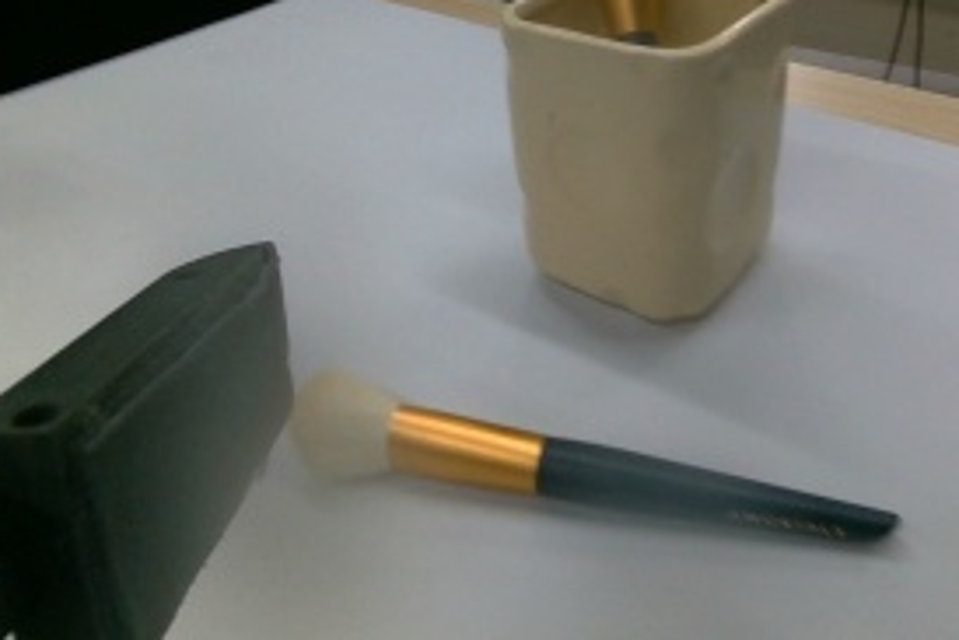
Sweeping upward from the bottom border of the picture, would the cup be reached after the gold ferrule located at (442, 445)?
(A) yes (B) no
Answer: (A) yes
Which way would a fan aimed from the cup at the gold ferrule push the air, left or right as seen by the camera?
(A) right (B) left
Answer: (B) left
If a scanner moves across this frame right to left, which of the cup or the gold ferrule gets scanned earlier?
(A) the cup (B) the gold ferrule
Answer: (A) the cup
